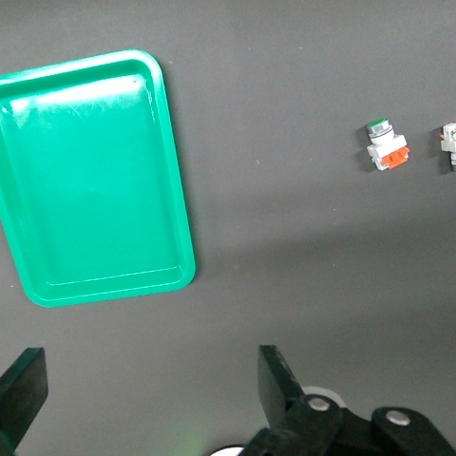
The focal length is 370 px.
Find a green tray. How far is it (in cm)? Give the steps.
Location: (73, 135)
Endpoints: (58, 63), (105, 298)
Size in pixels = sqrt((105 - 58)^2 + (298 - 63)^2) = 240 px
Real size: about 33.2 cm
Distance from the camera = focal length * real size / size in pixels = 370 * 33.2 / 240 = 51.2 cm
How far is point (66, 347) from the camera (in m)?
0.62
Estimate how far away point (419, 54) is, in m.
0.46
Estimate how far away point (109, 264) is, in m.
0.57
